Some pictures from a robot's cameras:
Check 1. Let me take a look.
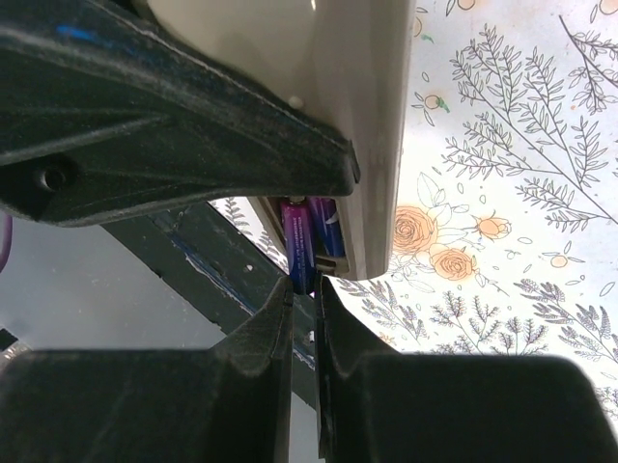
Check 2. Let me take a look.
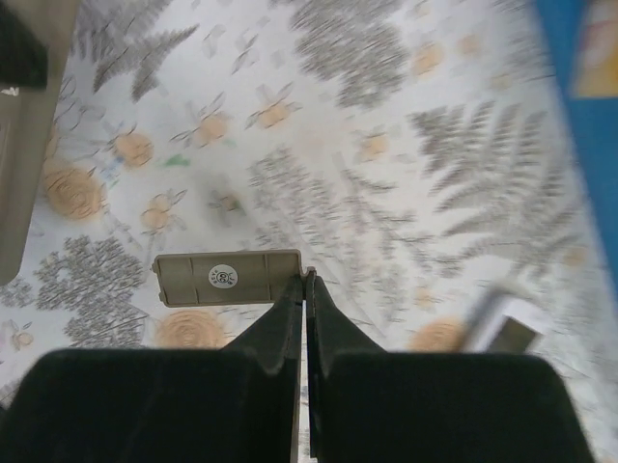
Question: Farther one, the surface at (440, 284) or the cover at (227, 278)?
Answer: the surface at (440, 284)

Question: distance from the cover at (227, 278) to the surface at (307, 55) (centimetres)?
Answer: roughly 13.3 cm

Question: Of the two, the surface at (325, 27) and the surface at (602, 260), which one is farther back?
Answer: the surface at (602, 260)

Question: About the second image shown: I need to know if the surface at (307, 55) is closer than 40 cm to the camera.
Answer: yes

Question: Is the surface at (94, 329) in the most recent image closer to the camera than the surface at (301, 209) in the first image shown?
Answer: no

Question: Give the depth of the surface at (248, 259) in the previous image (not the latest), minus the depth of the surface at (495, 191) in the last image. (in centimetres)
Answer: 8.7 cm

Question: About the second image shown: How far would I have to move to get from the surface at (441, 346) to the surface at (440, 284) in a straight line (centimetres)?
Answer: roughly 4.8 cm

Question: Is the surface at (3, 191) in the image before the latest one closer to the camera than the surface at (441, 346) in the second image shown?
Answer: yes

